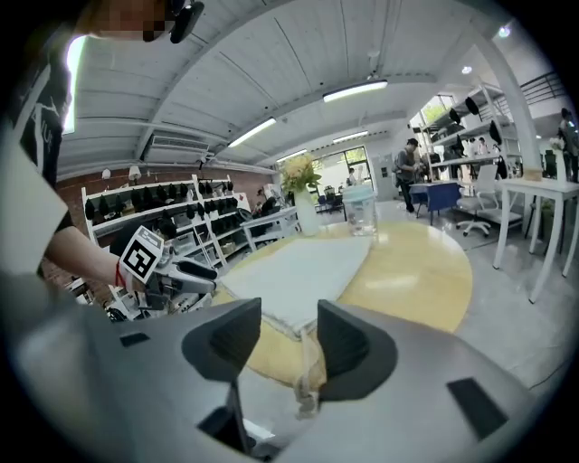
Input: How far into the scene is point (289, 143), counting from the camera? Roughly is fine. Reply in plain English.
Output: Point (289, 143) has a depth from the camera of 418 cm.
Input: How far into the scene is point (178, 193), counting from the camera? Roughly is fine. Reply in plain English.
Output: Point (178, 193) has a depth from the camera of 206 cm.
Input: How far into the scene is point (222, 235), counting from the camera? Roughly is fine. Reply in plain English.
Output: Point (222, 235) has a depth from the camera of 289 cm.
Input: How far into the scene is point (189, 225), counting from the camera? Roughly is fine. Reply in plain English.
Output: Point (189, 225) has a depth from the camera of 218 cm.
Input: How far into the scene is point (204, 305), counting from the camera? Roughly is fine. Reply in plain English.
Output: Point (204, 305) has a depth from the camera of 122 cm.
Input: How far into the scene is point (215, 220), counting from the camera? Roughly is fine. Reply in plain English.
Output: Point (215, 220) has a depth from the camera of 277 cm.
